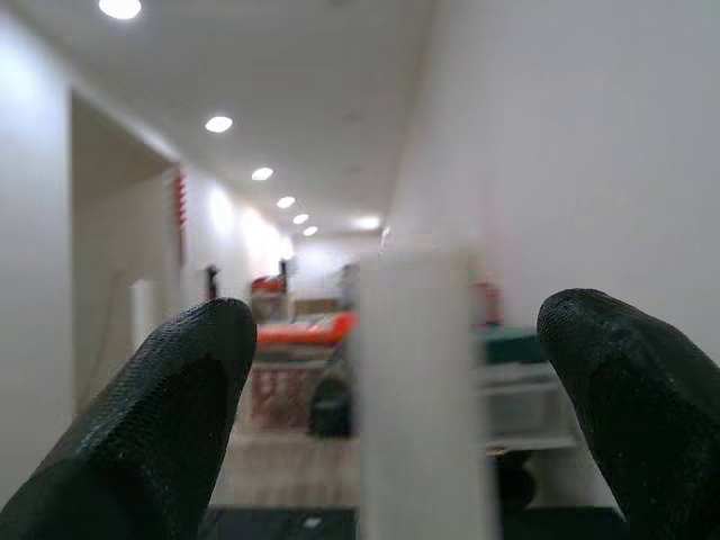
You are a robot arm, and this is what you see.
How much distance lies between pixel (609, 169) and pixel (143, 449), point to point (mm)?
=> 888 mm.
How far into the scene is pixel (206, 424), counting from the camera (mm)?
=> 73 mm.
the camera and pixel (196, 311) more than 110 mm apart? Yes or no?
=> No.
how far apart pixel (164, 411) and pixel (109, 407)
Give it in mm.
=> 7 mm.
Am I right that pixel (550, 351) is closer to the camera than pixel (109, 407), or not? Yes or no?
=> No.
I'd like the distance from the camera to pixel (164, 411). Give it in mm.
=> 64 mm.
